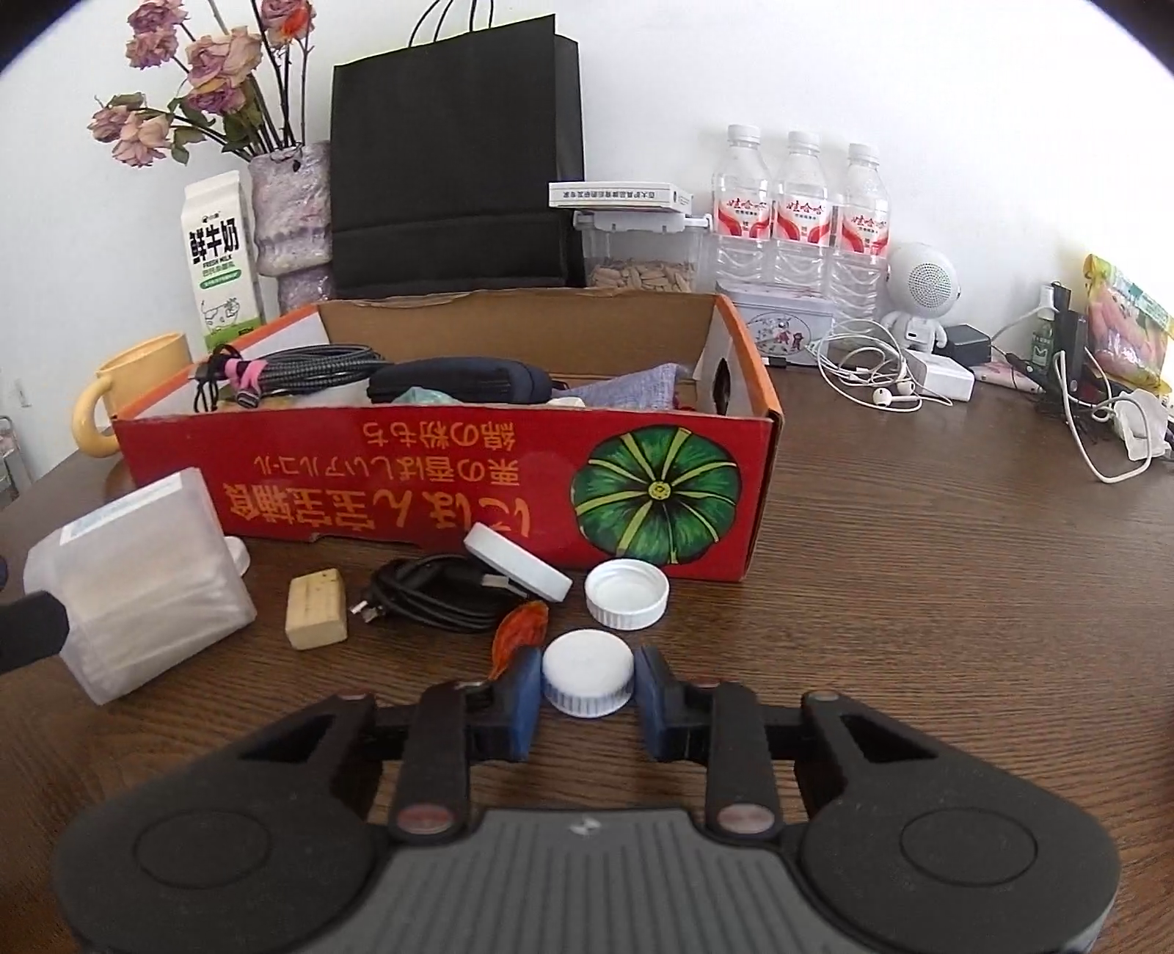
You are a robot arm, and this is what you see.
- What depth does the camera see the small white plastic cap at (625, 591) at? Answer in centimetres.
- 19.7 cm
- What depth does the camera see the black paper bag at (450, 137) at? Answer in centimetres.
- 40.6 cm
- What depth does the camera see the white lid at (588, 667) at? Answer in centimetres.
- 13.1 cm
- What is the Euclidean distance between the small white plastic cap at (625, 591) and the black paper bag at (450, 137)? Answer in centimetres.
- 46.8 cm
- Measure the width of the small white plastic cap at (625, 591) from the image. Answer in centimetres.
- 3.0 cm
